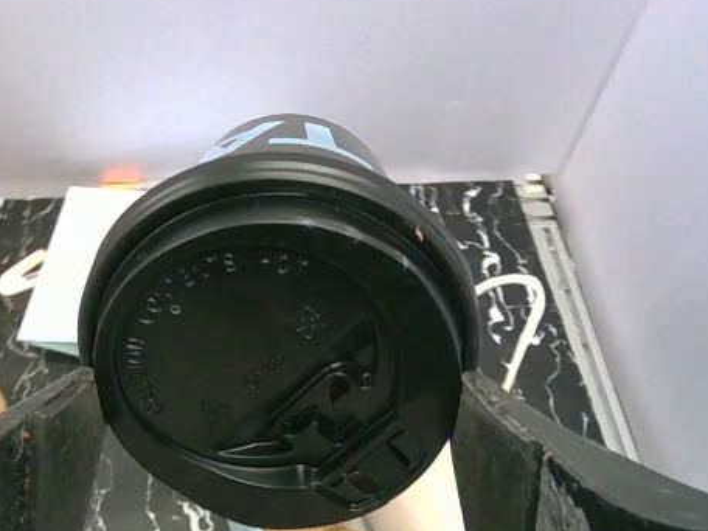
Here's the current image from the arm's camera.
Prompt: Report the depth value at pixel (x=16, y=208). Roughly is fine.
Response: ~754 millimetres

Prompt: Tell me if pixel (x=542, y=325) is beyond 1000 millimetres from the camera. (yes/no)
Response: no

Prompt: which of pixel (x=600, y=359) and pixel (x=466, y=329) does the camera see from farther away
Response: pixel (x=600, y=359)

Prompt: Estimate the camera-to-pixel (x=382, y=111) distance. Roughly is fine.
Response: ~769 millimetres

